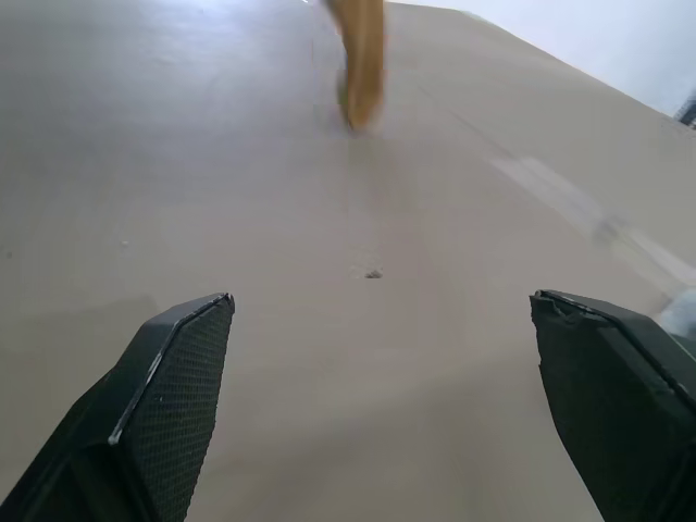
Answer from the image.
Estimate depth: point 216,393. 92 mm
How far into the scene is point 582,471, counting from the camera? 77 mm
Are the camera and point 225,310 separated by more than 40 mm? yes
